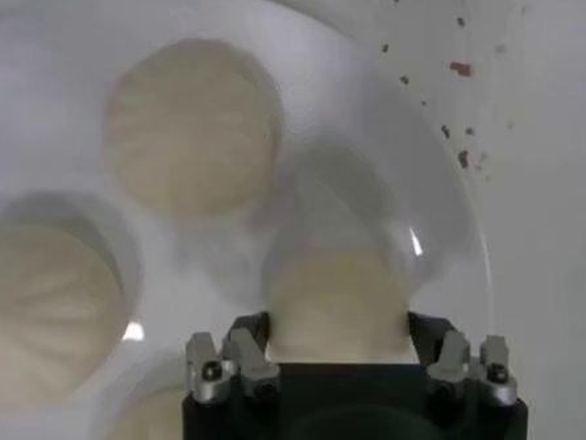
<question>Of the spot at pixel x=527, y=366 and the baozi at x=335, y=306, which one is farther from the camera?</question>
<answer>That's the spot at pixel x=527, y=366.</answer>
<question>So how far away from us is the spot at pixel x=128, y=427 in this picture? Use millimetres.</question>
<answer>Estimated at 220 mm.</answer>
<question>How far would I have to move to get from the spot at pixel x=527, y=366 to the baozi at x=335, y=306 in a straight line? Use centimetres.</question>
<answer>approx 14.8 cm</answer>
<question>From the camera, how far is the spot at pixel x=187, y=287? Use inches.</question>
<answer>It's 9.1 in away.</answer>
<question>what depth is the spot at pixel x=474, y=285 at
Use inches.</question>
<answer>It's roughly 9.8 in from the lens.</answer>
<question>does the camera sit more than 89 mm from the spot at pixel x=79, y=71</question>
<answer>yes</answer>
